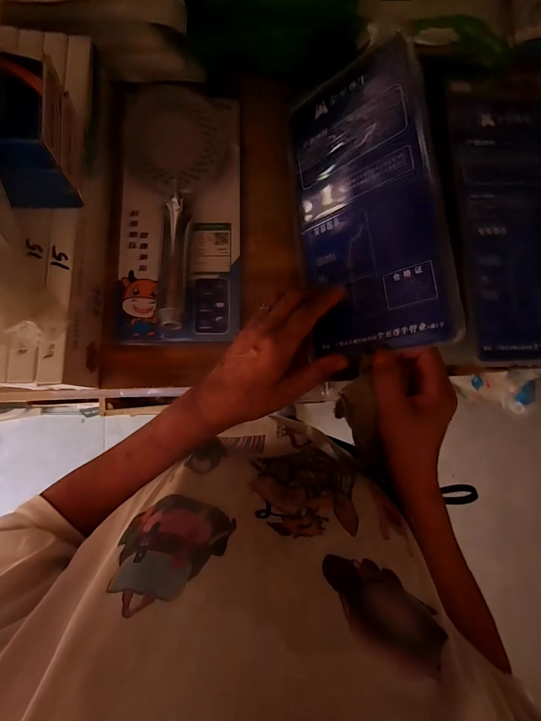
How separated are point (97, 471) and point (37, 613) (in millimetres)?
120

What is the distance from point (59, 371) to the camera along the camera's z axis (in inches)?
10.36

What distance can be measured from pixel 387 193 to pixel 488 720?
0.353m

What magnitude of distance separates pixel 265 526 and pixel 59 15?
0.466 m

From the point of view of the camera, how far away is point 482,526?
151.0 cm

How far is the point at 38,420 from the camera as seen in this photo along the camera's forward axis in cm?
134.9

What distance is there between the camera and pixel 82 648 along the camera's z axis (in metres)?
0.147

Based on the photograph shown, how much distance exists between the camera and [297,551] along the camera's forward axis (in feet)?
0.668

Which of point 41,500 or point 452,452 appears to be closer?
point 41,500

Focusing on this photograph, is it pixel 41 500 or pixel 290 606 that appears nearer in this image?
pixel 290 606

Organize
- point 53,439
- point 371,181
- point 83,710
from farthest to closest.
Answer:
point 53,439, point 371,181, point 83,710

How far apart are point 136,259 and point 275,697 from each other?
1.163 ft

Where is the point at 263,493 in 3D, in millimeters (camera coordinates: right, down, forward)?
(-5, 101, 249)

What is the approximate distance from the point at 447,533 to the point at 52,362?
0.372 metres

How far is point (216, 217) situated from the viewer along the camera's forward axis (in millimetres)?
359

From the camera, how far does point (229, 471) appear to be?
260mm

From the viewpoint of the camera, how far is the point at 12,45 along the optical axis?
303 mm

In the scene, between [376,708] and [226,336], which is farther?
[226,336]

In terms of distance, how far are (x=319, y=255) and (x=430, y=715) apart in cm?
33.3

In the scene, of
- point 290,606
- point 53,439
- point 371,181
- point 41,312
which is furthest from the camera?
point 53,439

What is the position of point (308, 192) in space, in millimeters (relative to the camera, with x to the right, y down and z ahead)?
(42, -182, 354)

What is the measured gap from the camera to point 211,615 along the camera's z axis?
16.0cm

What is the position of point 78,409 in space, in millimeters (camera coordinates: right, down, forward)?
(-745, 191, 1268)
